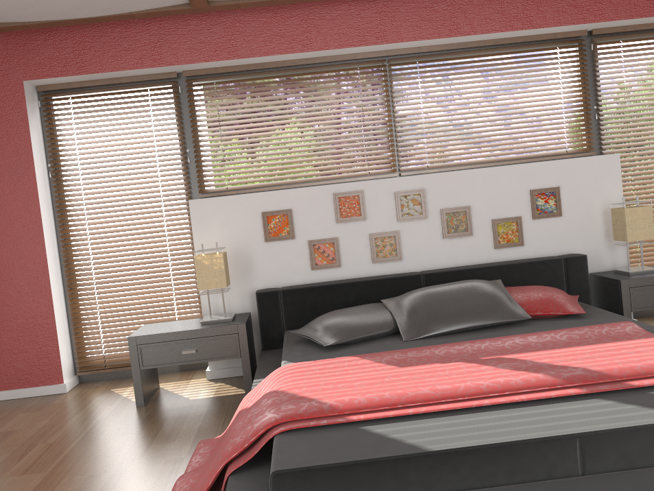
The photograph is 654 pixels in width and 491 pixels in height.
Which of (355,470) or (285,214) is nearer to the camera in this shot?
(355,470)

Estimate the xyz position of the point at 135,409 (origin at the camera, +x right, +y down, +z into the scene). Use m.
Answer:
(-1.12, 0.96, 3.56)

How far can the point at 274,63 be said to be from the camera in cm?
421

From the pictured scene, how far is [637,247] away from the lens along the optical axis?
14.5 ft

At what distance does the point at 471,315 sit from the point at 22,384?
3008 mm

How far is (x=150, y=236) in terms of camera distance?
427cm

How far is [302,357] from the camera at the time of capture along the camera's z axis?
3.10 m

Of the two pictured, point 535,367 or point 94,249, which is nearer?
point 535,367

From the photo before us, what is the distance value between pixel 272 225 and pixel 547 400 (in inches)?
90.8

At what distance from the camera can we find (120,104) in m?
4.18

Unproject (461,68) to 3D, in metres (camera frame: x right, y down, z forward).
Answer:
(0.95, -1.25, 4.30)

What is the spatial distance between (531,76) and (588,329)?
2.17 metres

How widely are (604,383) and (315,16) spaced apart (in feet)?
9.71

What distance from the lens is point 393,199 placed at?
4.05 m

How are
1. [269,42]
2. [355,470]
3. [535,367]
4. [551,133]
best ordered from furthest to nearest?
[551,133] > [269,42] > [535,367] > [355,470]

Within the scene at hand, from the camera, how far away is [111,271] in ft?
14.0

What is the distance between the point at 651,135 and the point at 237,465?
12.8 ft

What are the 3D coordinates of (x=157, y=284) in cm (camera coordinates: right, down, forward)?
(-120, 28, 429)

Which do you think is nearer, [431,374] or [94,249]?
[431,374]

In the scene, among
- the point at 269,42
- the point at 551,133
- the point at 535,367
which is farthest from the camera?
the point at 551,133

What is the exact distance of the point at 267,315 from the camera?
386cm

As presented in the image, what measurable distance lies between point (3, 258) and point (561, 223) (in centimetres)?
375

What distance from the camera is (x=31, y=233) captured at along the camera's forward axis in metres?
4.04
